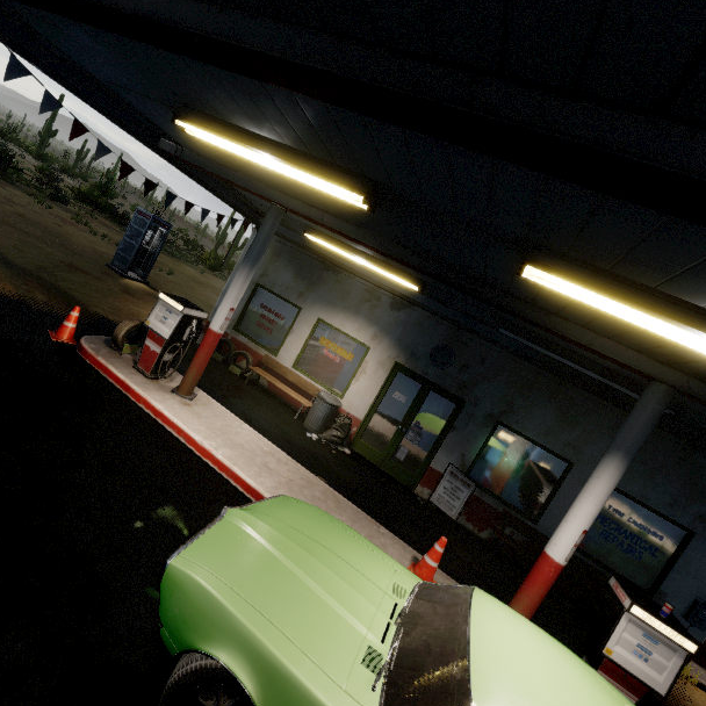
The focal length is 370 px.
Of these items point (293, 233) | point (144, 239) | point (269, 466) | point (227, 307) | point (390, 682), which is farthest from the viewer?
point (144, 239)

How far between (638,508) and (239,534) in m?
8.29

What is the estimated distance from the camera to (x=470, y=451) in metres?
8.74

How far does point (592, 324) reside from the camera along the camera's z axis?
4.48 metres

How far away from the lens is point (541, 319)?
4.93 m

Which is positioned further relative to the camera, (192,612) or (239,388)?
(239,388)

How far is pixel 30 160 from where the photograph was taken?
46128 mm

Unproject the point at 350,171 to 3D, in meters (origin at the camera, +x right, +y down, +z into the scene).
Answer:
(-0.03, -1.86, 3.78)

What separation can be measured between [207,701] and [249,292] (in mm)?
9707

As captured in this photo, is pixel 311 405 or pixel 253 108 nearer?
pixel 253 108

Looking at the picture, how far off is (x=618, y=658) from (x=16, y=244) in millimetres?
16134

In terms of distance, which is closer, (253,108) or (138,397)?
(253,108)

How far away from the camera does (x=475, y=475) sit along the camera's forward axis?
28.6 ft

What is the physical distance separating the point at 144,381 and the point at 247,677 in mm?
5545

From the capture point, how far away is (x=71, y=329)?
6945 mm

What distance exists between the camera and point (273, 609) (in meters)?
2.60

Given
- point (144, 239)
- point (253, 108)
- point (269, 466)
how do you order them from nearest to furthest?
point (253, 108)
point (269, 466)
point (144, 239)

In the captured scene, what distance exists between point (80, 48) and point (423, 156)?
4.85m

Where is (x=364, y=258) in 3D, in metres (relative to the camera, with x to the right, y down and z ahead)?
(0.22, -1.98, 7.74)

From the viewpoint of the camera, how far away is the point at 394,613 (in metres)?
3.18

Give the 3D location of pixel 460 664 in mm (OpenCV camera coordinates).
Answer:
(709, 2065, 2505)

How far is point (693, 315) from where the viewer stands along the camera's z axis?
283cm

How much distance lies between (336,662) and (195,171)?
9177 millimetres
